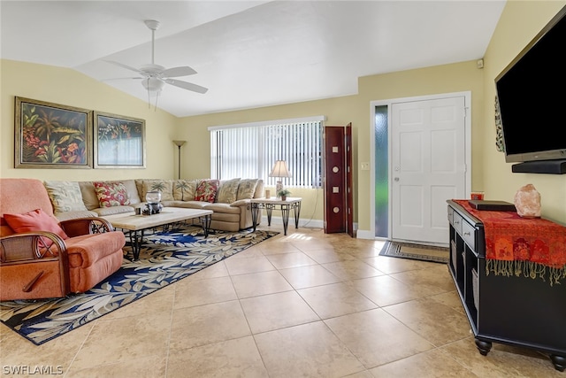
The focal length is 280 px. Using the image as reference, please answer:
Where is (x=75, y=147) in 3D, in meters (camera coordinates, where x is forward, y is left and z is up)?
(4.79, 3.59, 0.72)

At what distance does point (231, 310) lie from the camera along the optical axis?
2.15 meters

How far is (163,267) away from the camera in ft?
10.2

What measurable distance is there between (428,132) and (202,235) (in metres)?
3.87

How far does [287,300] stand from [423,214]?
2684 mm

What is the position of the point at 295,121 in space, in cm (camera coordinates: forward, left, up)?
(547, -25, 133)

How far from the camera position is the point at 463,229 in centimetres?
189

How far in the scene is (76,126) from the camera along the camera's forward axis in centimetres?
479

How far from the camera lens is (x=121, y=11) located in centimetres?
279

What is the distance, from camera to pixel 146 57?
4.10 m

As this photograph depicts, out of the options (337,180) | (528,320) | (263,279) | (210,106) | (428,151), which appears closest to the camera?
(528,320)

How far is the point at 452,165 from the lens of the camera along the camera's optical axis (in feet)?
12.5

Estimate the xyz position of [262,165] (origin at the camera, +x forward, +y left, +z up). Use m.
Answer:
(5.99, 0.45, 0.52)

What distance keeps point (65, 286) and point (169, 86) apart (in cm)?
408

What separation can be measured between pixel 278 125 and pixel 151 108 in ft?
9.55

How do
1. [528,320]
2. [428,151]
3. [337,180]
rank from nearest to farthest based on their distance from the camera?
[528,320] → [428,151] → [337,180]

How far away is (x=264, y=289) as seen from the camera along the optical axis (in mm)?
2555

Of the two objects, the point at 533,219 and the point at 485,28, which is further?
the point at 485,28

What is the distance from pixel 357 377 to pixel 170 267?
236 cm

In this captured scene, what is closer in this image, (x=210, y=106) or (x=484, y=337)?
(x=484, y=337)

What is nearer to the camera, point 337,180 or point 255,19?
point 255,19

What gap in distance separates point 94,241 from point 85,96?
3640 millimetres

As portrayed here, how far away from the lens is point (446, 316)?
6.73 ft
